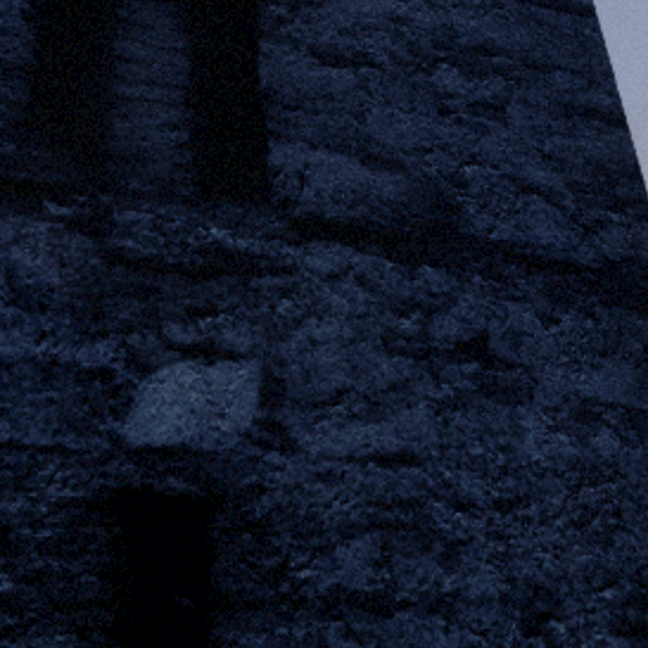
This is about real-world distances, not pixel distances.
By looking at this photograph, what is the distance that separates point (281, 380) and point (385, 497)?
39cm

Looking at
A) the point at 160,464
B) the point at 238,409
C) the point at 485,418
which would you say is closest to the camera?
the point at 160,464

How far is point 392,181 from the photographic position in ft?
7.67

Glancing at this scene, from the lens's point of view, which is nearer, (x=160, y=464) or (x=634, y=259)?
(x=160, y=464)

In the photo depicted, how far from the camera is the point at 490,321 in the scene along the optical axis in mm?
2206

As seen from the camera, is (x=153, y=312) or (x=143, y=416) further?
(x=153, y=312)

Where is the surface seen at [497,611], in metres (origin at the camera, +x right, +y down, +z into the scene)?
(0.42, 0.70, 1.77)

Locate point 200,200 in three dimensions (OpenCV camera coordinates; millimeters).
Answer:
(-332, -306, 2073)

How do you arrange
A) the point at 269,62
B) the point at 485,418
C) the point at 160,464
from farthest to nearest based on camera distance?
the point at 269,62
the point at 485,418
the point at 160,464

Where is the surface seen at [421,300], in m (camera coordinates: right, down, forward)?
(0.26, -0.05, 2.16)

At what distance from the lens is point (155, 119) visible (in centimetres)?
215

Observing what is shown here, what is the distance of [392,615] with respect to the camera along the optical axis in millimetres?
1680

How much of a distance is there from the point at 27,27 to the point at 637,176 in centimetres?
195

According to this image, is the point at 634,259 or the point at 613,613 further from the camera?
the point at 634,259

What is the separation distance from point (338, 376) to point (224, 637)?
2.36 ft

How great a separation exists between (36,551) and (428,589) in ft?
2.94

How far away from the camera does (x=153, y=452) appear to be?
1.69 metres

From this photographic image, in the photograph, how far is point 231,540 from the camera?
164 centimetres

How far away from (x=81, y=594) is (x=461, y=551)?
907 mm

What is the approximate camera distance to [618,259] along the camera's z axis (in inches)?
98.5

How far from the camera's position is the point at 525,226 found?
2435 mm

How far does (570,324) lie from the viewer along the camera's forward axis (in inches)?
90.8

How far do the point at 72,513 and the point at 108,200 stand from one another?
823 millimetres
